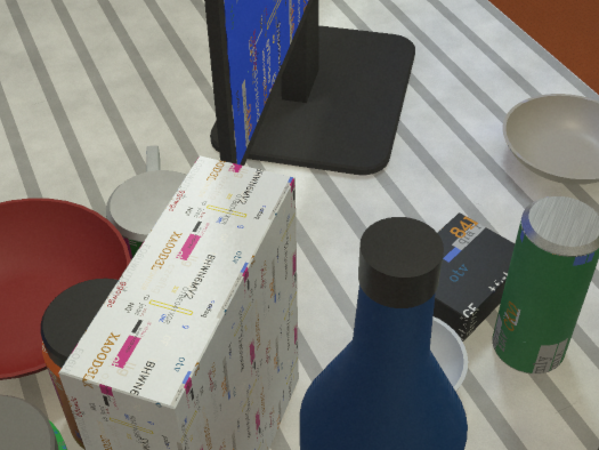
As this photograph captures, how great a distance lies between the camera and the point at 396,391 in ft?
1.149

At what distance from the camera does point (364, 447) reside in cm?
36.3

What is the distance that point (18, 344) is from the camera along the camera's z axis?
65.4 cm

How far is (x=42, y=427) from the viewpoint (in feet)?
1.633

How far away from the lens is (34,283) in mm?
696

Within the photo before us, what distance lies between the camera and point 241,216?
47.1cm

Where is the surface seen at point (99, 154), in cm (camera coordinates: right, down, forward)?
(-18.7, -6.6, 81.2)

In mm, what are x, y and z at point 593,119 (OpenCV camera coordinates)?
(273, -98, 814)

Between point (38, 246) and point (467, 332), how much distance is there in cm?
35.0

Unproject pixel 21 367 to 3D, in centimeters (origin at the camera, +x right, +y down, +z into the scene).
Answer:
(-20.3, 10.4, 63.2)

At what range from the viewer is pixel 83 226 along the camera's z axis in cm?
70.3

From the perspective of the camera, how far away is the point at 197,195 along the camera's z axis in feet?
1.582

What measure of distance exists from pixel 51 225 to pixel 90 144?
0.135 m

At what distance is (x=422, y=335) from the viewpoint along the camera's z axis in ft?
1.095
